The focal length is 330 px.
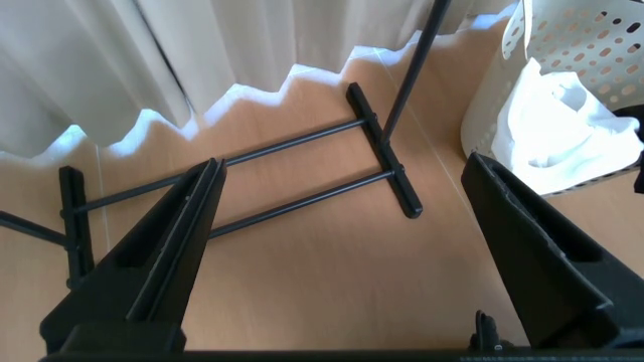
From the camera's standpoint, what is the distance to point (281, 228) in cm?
78.2

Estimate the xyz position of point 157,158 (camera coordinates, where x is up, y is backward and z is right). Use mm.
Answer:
(58, -852, -422)

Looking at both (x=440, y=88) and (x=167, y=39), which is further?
(x=440, y=88)

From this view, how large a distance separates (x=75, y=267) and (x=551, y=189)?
0.940 metres

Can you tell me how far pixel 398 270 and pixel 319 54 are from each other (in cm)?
60.1

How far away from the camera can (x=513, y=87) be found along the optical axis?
54.4 cm

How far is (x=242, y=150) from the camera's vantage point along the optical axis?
34.23 inches

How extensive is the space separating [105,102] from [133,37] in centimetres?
22.4

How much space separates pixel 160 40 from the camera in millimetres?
635

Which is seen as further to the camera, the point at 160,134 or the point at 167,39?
the point at 160,134

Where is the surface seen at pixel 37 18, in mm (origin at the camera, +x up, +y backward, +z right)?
(273, -550, -475)

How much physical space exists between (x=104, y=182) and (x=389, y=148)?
0.722 meters

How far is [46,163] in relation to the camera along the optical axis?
825 millimetres

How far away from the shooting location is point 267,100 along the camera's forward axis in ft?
3.082

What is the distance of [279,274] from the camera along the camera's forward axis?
2.421ft

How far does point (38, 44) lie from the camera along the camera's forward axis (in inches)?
22.46

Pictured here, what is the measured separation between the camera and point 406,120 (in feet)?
3.036

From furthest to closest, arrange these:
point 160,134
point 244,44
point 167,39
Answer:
point 160,134, point 244,44, point 167,39

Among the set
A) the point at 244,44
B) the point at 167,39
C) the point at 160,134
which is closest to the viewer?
the point at 167,39

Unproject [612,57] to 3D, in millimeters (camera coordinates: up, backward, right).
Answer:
(285, -758, 677)

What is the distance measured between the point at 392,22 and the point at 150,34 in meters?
0.614

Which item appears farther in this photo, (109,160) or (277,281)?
(109,160)

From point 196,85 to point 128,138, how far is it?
253mm
